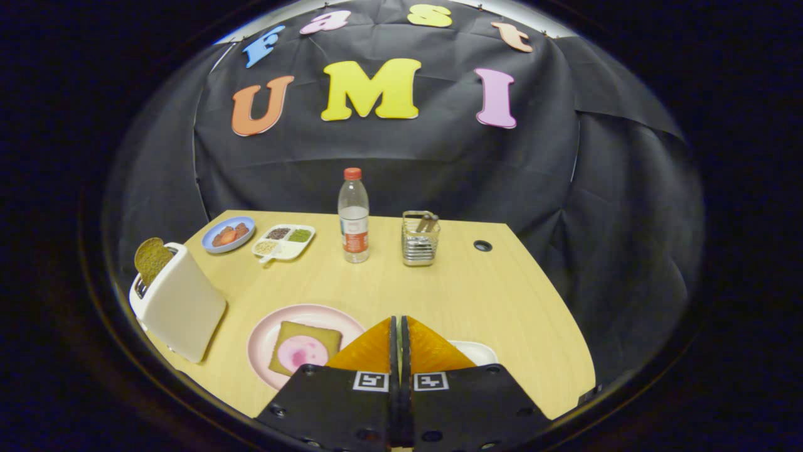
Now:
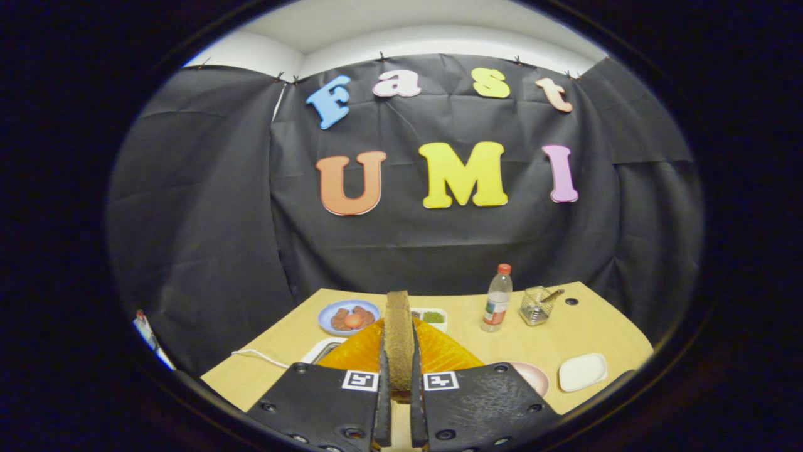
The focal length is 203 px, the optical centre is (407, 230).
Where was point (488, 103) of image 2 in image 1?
[419, 29]
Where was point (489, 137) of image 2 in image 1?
[407, 55]
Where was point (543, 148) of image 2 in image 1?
[477, 70]
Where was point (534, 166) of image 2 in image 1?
[461, 85]
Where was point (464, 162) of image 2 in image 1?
[370, 76]
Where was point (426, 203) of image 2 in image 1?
[324, 116]
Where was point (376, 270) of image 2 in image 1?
[273, 189]
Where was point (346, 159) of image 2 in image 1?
[258, 87]
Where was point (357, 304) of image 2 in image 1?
[242, 220]
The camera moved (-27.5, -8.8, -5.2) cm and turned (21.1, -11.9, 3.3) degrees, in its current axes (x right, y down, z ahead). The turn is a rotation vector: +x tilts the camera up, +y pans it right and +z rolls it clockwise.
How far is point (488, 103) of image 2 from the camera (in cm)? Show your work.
In image 1: (419, 29)
Lens distortion: too large to triangulate
Depth by eye ≈ 71.1 cm
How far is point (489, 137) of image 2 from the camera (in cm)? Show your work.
In image 1: (407, 55)
Lens distortion: too large to triangulate
Depth by eye ≈ 74.6 cm
